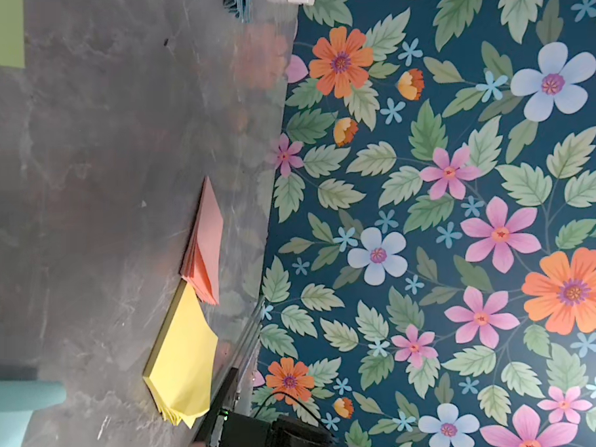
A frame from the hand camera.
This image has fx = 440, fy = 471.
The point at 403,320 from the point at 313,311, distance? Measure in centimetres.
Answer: 15.0 cm.
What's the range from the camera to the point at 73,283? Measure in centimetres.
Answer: 16.4 cm.
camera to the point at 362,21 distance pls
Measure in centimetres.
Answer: 69.5 cm.
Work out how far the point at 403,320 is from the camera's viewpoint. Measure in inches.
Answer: 30.8 in.
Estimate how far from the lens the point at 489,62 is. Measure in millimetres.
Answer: 695 mm.
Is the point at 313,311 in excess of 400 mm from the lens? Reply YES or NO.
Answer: YES.
